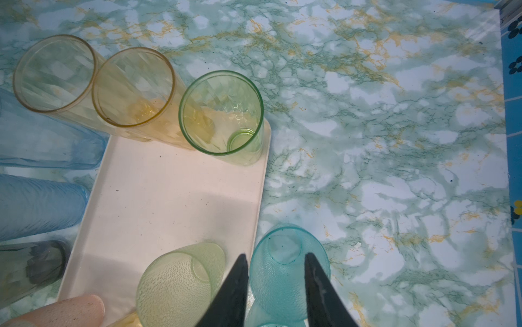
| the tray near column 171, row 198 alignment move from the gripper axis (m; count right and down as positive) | -0.165, 0.097 |
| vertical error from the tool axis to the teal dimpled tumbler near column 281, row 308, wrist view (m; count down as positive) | 0.106 |
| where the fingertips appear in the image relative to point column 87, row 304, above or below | above |
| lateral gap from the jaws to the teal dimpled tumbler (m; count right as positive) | 0.009 |
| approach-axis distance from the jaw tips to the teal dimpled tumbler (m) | 0.034 |
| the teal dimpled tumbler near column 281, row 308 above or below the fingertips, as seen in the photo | below |
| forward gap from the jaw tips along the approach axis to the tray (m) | 0.177 |
